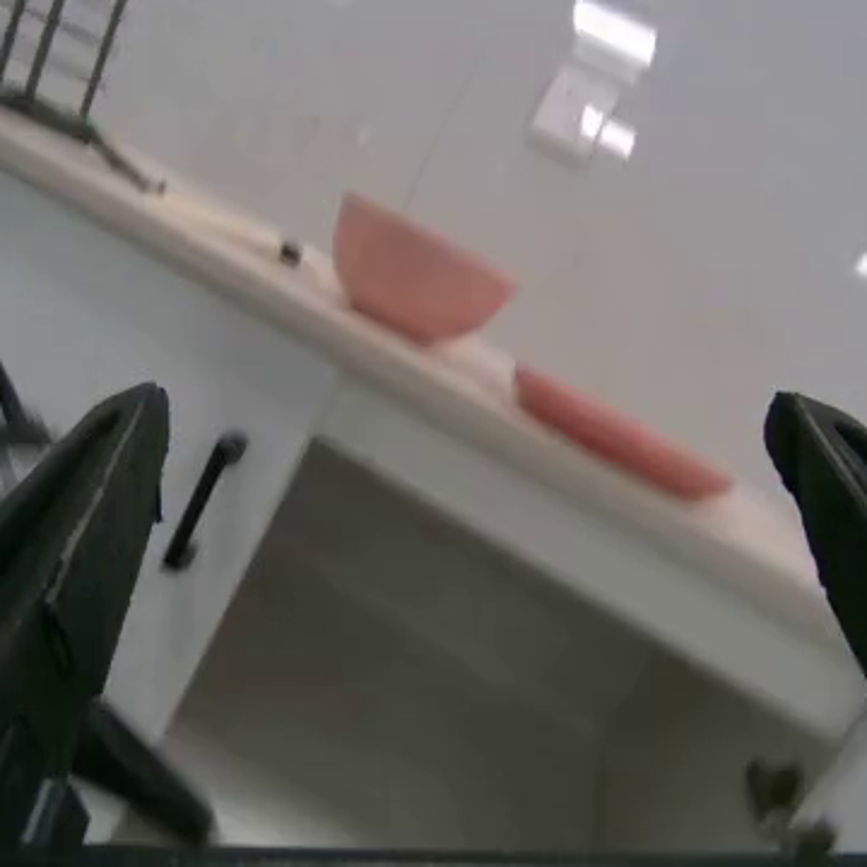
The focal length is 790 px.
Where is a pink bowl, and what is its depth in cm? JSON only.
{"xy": [415, 280], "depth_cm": 52.9}
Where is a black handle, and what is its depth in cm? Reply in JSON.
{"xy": [229, 449], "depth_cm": 49.2}
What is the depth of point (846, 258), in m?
0.94
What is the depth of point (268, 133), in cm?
109.8
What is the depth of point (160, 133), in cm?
113.5
